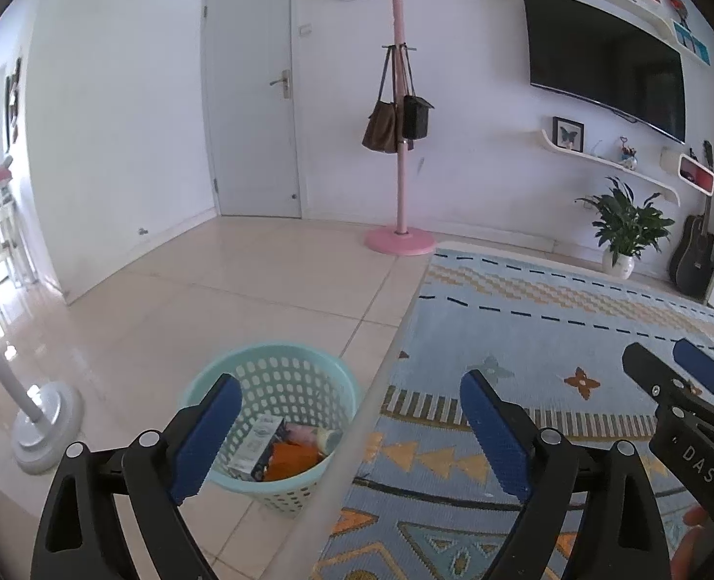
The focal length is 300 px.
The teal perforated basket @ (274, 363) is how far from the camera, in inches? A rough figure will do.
about 20 in
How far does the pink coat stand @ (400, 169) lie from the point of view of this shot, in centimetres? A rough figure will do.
about 135 cm
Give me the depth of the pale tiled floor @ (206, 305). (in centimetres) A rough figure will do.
about 107 cm
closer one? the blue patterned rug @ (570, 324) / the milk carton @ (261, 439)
the blue patterned rug
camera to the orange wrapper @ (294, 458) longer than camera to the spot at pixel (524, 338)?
yep
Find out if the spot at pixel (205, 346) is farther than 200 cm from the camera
nope
